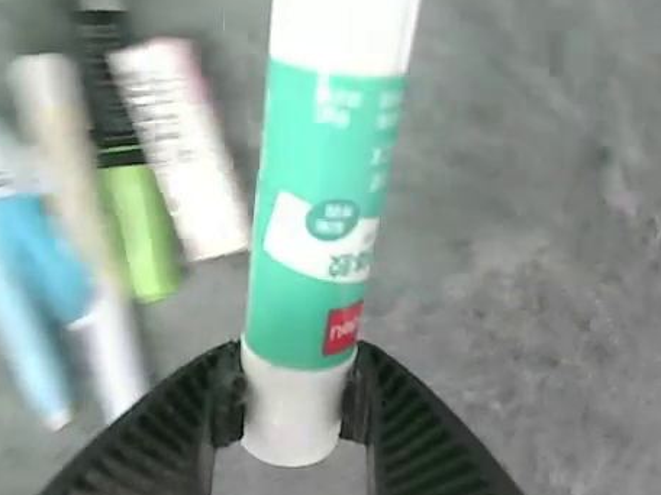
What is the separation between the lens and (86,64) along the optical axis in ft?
0.602

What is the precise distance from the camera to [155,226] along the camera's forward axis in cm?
18.8

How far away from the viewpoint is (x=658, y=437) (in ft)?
0.735

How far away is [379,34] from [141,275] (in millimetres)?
123

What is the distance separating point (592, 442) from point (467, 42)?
139mm

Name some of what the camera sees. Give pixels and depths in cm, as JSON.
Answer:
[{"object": "green-and-white glue stick", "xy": [325, 220], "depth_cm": 10.3}]

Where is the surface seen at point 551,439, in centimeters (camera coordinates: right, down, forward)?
(7.5, 6.5, 22.2)

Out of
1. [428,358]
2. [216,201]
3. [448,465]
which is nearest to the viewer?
[448,465]

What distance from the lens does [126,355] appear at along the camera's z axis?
0.205 metres

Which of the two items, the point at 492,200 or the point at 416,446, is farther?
the point at 492,200

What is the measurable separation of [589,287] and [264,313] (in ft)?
0.434

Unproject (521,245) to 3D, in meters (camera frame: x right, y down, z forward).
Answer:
(0.059, -0.001, 0.203)

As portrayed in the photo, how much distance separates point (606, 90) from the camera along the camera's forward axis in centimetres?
19.3

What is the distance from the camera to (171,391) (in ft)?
0.366

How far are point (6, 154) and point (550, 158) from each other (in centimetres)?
15.9

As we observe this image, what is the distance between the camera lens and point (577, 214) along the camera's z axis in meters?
0.202

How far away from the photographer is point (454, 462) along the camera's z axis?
97 millimetres

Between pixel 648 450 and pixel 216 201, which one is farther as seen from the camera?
pixel 648 450
